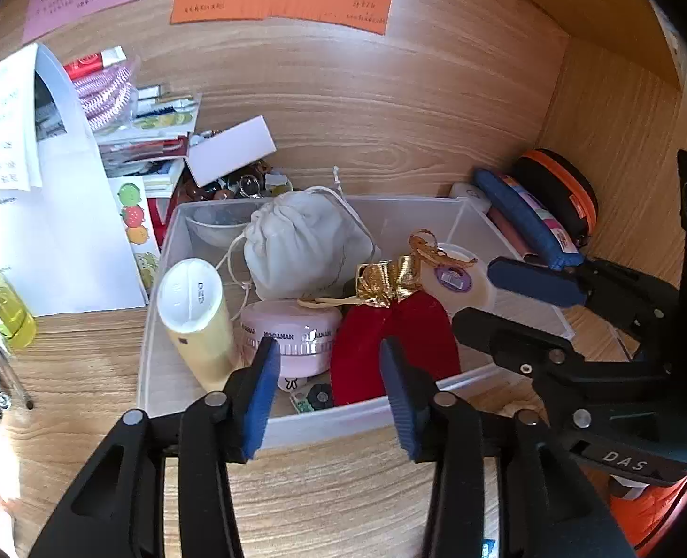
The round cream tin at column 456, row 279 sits 18.4 centimetres from the camera.
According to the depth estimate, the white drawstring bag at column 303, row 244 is 18.0 centimetres from the camera.
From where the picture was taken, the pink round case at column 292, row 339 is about 14.2 centimetres away.
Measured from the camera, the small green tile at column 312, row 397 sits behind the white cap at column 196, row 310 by 7.2 centimetres.
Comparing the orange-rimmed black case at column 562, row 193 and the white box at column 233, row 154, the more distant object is the orange-rimmed black case.
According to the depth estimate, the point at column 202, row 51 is 17.4 centimetres from the camera.
